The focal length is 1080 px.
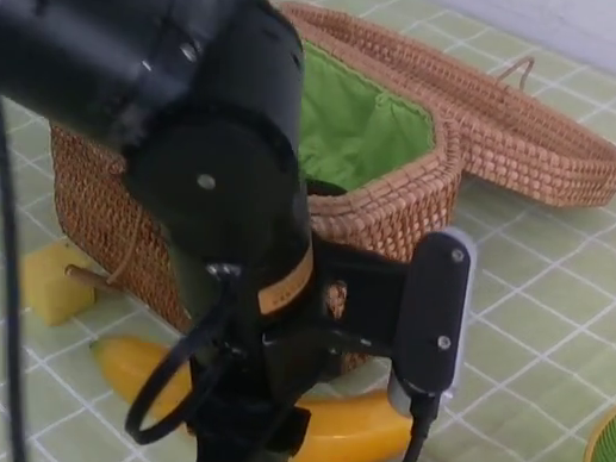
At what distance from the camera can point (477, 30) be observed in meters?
1.01

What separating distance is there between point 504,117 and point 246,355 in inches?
14.78

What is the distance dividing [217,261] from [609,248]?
1.437 ft

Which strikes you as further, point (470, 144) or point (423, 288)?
point (470, 144)

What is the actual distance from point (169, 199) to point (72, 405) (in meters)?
0.28

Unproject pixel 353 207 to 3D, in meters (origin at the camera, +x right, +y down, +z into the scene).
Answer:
(0.023, -0.012, 0.573)

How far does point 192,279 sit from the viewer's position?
417mm

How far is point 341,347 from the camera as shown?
460 millimetres

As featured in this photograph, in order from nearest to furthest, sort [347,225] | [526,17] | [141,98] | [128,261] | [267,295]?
1. [141,98]
2. [267,295]
3. [347,225]
4. [128,261]
5. [526,17]

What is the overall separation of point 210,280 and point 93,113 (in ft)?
0.29

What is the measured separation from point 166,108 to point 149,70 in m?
0.01

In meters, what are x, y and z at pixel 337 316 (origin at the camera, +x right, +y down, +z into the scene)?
(0.013, 0.036, 0.459)

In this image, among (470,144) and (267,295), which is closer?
(267,295)

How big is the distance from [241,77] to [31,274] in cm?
34.5

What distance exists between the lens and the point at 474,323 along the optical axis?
701 millimetres

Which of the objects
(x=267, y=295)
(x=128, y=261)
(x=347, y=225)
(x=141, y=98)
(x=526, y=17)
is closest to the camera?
(x=141, y=98)

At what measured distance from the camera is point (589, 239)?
780mm

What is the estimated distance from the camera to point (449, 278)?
1.514 ft

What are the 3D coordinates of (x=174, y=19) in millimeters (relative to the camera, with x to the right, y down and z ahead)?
(-44, -69, 358)

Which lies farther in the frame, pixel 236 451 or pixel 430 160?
pixel 430 160

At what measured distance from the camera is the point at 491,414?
0.64m

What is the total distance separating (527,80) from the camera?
94.8 cm

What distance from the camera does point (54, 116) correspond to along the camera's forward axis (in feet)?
1.17
